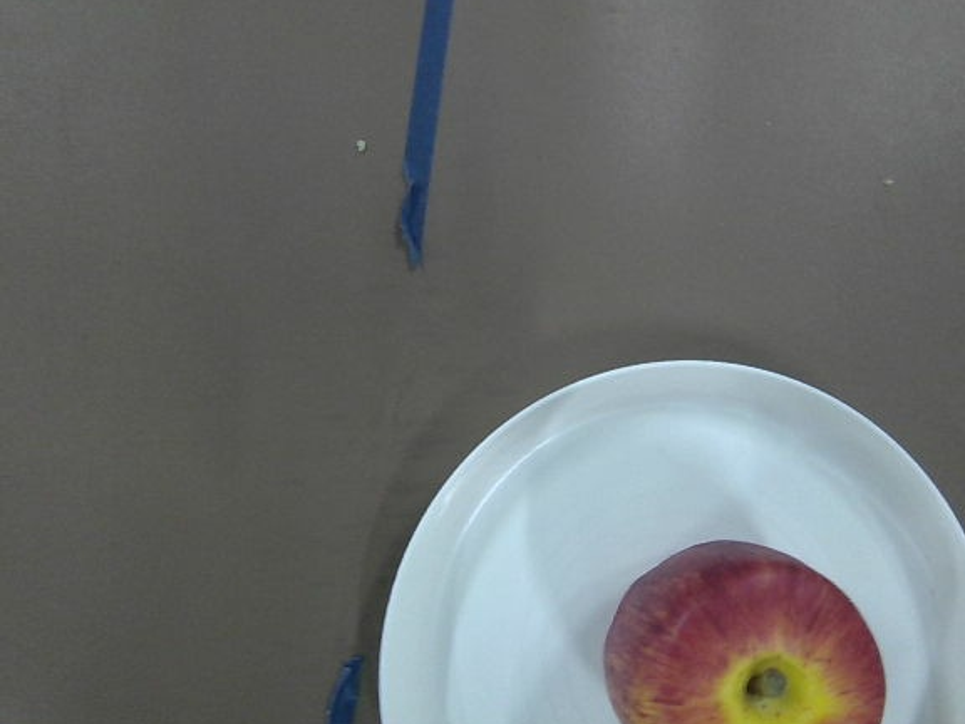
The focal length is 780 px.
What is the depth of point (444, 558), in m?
0.24
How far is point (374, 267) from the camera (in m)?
0.26
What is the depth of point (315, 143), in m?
0.27
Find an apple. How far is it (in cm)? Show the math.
Pixel: (739, 657)
Edge pixels: (605, 650), (877, 650)
Size in the image = 877 - 605 = 272 px
True size ≈ 7.2 cm
Depth = focal length × true size / size in the image = 780 × 7.2 / 272 = 20.6 cm
